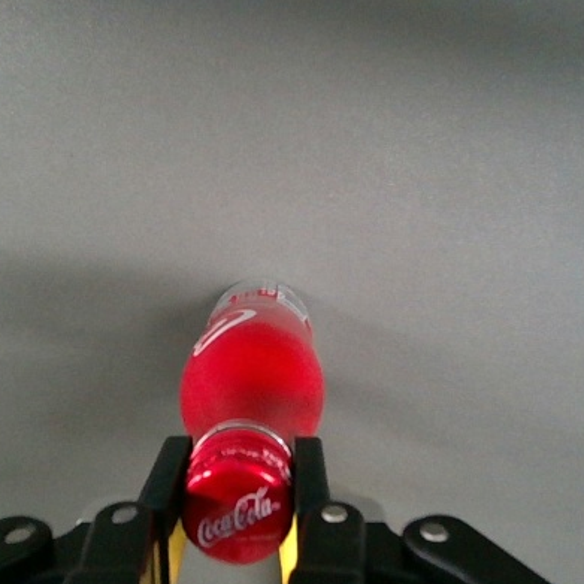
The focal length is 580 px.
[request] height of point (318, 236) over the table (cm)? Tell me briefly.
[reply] Measured up from the table, point (318, 236) is at 0.0 cm.
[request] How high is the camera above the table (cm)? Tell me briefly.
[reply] The camera is 29.1 cm above the table.
